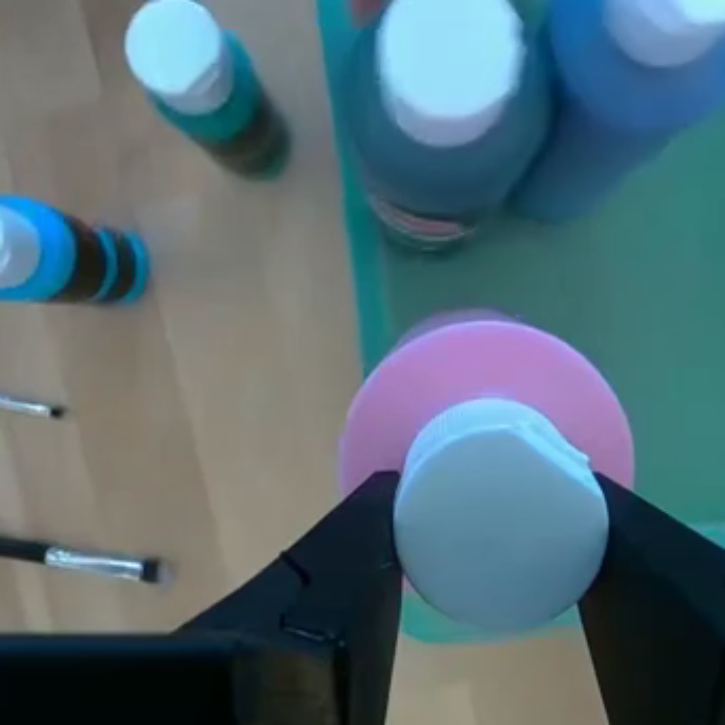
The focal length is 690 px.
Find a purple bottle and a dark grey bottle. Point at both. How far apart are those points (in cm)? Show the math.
Purple bottle: pixel (652, 51), depth: about 14.5 cm
Dark grey bottle: pixel (444, 113), depth: about 13.1 cm
Gap in the image plane: about 4.8 cm
Depth gap = 14.5 - 13.1 = 1.4 cm
Distance = sqrt(gap in the image plane^2 + depth gap^2) = sqrt(4.8^2 + 1.4^2) = 5.0 cm
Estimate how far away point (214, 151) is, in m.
0.245
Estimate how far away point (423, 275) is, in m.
0.295
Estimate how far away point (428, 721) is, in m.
0.309
